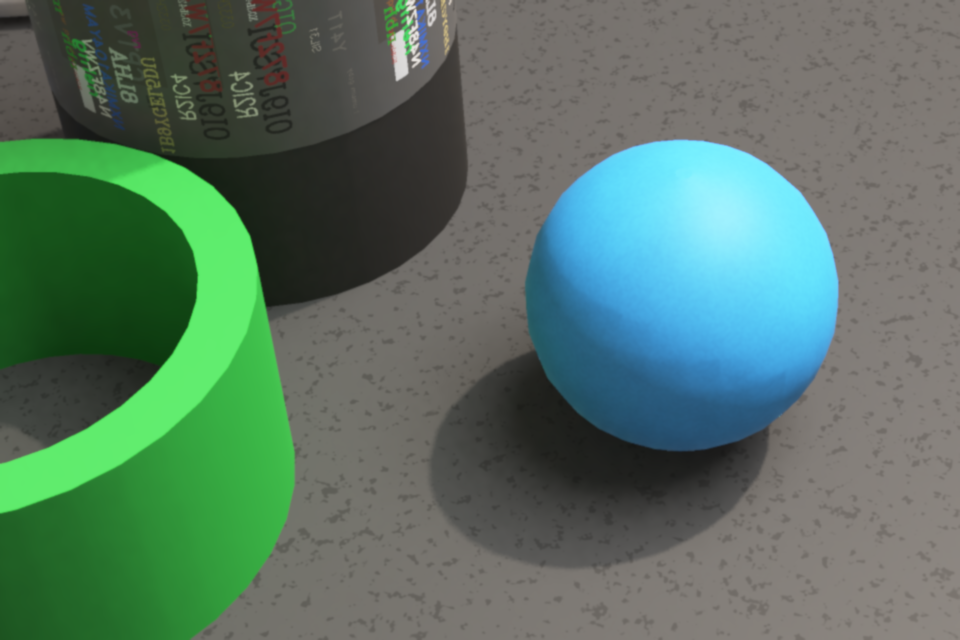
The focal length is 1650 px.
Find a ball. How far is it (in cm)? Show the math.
Location: (681, 295)
Endpoints: (525, 295), (837, 295)
Apparent span = 837 - 525 = 312 px
Physical span ≈ 5.5 cm
Distance from the camera = focal length · physical span / apparent span = 1650 · 5.5 / 312 = 29.1 cm
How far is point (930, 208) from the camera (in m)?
0.36
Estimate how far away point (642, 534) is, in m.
0.30
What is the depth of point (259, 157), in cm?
32.4
